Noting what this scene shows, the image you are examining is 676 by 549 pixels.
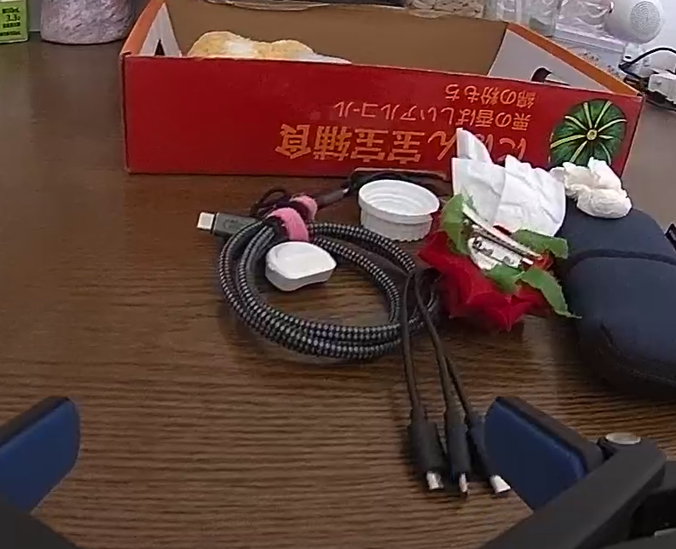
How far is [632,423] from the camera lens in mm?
225

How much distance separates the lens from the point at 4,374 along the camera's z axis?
0.678 ft

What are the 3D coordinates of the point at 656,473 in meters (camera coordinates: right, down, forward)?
(0.049, 0.031, 0.086)

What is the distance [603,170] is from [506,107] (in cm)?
8.3

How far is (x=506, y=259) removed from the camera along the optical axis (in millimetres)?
253

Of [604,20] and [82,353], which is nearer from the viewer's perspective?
[82,353]

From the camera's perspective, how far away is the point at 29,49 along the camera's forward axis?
0.585m

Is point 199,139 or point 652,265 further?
point 199,139

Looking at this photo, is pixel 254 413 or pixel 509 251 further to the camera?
pixel 509 251

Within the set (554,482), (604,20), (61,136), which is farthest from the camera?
(604,20)

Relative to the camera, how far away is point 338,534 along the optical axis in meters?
0.174

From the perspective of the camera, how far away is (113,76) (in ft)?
1.711

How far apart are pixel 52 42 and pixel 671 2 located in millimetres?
830

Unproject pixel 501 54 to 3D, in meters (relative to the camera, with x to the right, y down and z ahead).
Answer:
(0.159, -0.206, 0.568)

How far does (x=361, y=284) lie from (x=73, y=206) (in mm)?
158

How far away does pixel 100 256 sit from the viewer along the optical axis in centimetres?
27.8

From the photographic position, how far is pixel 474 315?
9.78 inches

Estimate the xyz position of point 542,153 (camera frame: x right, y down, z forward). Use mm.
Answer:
(131, -76, 387)

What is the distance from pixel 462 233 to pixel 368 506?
0.120 m

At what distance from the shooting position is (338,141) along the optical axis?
359 mm

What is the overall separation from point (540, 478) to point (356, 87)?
26.7cm

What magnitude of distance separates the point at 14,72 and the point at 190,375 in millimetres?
443

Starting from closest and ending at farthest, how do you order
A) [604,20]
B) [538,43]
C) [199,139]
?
[199,139] < [538,43] < [604,20]
